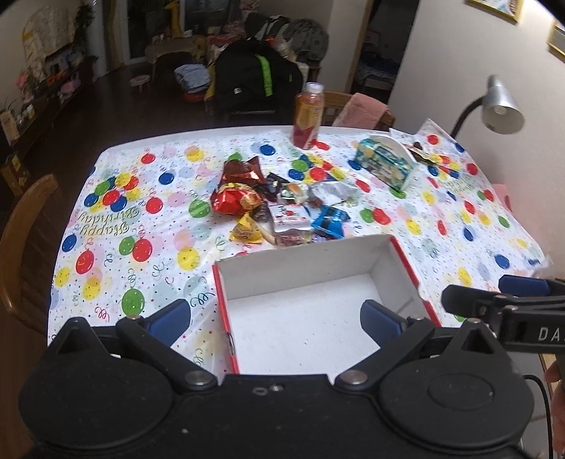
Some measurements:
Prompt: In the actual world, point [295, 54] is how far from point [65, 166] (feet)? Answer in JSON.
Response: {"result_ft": 7.0}

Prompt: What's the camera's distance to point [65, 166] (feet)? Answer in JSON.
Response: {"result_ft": 5.2}

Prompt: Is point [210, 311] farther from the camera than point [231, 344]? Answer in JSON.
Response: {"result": true}

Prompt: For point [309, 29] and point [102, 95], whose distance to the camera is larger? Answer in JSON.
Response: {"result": "point [102, 95]"}

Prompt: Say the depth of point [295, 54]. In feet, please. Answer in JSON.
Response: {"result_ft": 5.8}

